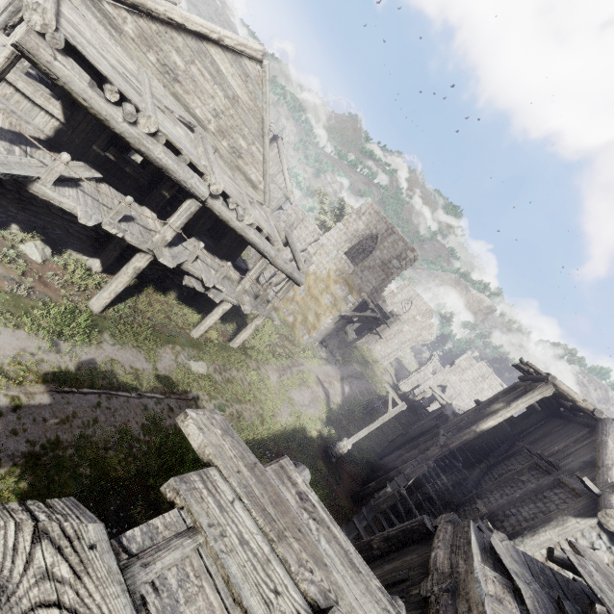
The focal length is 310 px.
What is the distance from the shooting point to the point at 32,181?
258 inches

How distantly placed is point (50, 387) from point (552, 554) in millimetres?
10168

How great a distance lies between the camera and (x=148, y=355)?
9894 millimetres

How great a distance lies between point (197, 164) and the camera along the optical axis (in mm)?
8518

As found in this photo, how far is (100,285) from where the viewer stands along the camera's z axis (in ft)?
33.8

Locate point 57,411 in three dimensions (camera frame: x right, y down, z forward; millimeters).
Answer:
(-5277, 2208, 6515)

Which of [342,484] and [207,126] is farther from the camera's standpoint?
[342,484]

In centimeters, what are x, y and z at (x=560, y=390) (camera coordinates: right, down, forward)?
(1073, 352, 1302)

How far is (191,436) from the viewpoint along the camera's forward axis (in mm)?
2647

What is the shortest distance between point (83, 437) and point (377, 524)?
14.0 meters

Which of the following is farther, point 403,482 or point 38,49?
point 403,482

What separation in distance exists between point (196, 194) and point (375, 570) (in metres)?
10.2

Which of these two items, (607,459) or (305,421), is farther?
(305,421)

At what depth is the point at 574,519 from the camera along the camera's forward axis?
8.17m

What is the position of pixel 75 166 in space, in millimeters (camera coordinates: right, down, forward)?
(-5969, -3614, 7953)

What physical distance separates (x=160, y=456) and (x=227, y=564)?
7264 millimetres

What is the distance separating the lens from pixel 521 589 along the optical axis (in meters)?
4.45

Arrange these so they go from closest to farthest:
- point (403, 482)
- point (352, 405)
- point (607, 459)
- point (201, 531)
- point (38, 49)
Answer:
point (201, 531), point (38, 49), point (607, 459), point (403, 482), point (352, 405)

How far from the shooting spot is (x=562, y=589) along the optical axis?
5184 millimetres

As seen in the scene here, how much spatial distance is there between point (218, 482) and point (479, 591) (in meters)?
4.25

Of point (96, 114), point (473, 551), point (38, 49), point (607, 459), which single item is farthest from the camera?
point (607, 459)

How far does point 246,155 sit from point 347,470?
635 inches

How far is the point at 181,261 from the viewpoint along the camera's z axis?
9.77 meters
